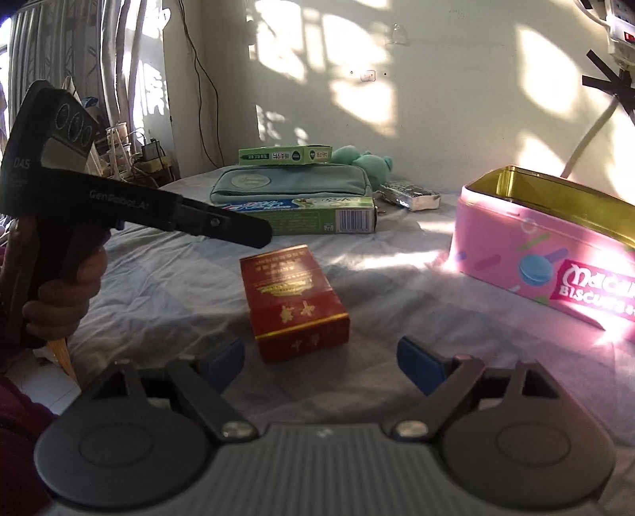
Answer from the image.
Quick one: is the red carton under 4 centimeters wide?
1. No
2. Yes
1.

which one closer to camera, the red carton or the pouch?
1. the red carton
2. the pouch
1.

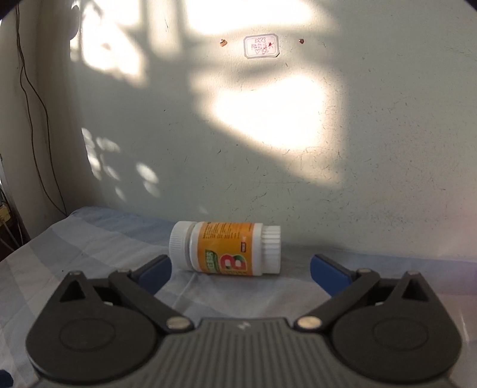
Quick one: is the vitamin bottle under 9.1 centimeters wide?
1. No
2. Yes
2.

